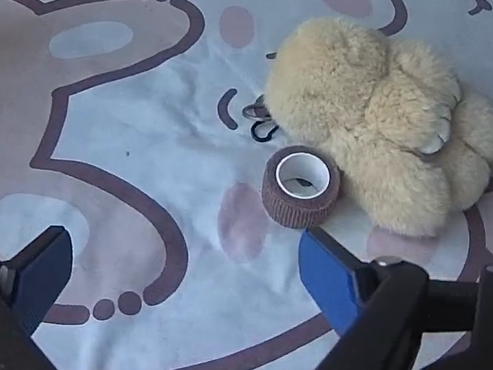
1. Reading the photo right to left like a line of Arabic text, do you come to the fluffy beige plush toy before or after the photo's centre?
before
2. A curtain drawn sideways across the camera's view hides the tape roll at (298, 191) sooner than the fluffy beige plush toy. Was it drawn from the left or right?
left
3. Would recording the width of the tape roll in place of the width of the fluffy beige plush toy underestimate or overestimate the true width of the fluffy beige plush toy?
underestimate
